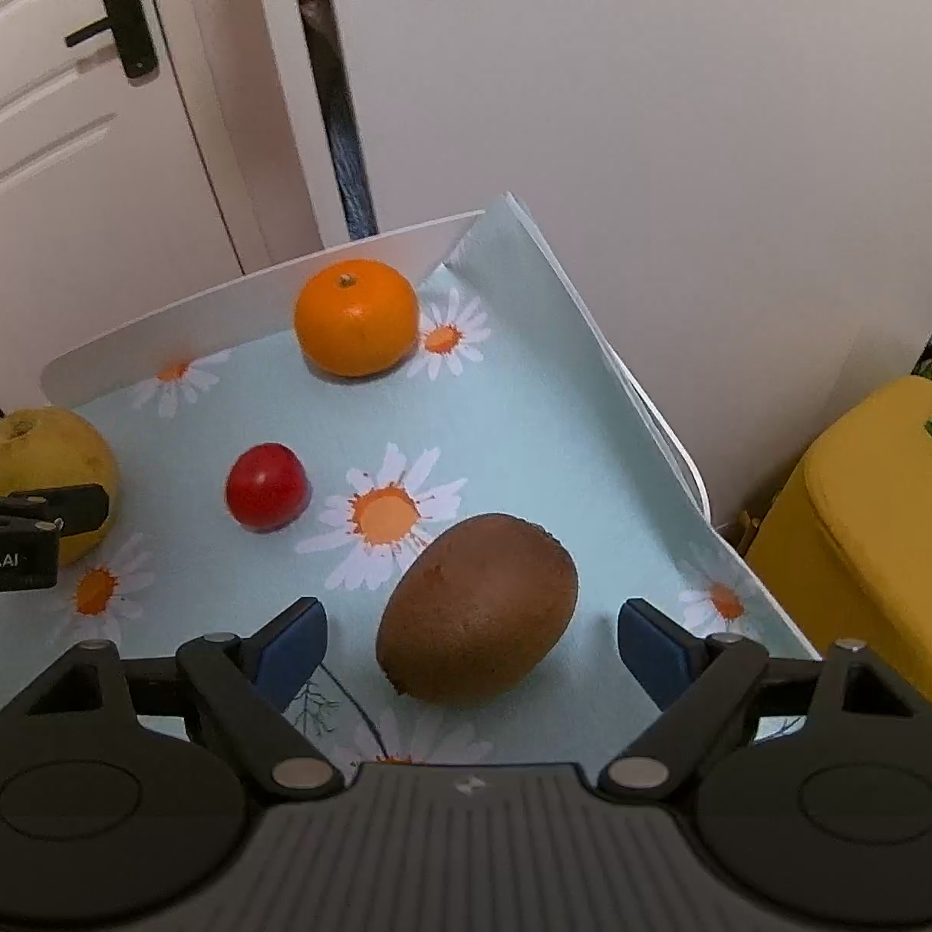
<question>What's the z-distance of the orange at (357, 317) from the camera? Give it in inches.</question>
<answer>Somewhere near 9.6 inches.</answer>
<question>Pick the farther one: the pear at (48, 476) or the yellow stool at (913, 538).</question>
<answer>The yellow stool is more distant.</answer>
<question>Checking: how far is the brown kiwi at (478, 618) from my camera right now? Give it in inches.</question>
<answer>6.1 inches from the camera.</answer>
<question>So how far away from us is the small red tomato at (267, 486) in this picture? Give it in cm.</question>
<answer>Maybe 20.5 centimeters.</answer>
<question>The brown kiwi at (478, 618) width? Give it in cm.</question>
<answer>Something like 6.5 centimeters.</answer>
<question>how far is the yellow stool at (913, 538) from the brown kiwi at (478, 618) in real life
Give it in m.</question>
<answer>Roughly 0.644 meters in a straight line.</answer>
